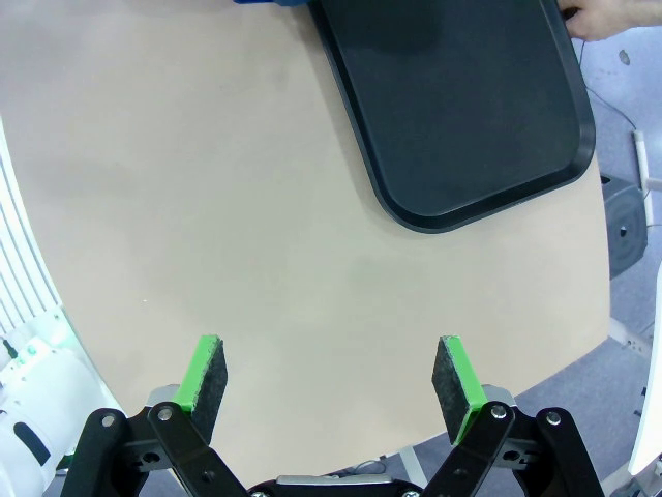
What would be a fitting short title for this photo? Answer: Gripper over a beige table
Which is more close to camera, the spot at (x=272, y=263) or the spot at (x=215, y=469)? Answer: spot at (x=215, y=469)
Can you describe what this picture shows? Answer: A black gripper with green-edged fingertips points over a beige tabletop, with a dark tray at the top and part of a person's hand in the upper right corner.
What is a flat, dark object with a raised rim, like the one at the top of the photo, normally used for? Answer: It is normally used for carrying or holding items.
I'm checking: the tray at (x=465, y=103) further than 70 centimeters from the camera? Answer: no
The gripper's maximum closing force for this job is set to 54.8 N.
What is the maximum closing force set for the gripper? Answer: The maximum closing force is set to 54.8 N.
